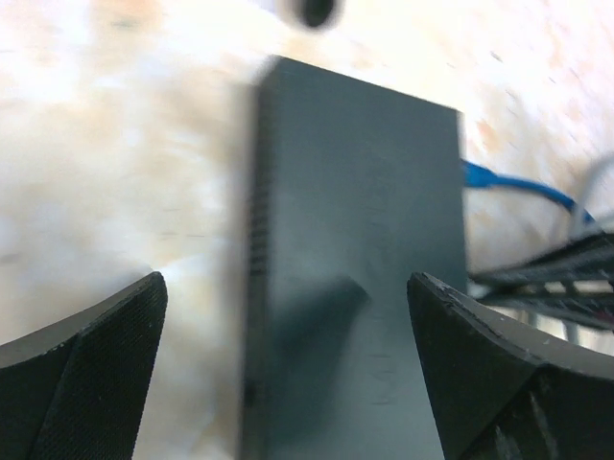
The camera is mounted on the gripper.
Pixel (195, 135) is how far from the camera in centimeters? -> 16.8
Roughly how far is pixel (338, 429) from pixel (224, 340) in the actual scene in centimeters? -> 5.3
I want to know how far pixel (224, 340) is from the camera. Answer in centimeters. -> 16.0
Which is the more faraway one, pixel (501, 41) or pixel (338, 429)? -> pixel (501, 41)
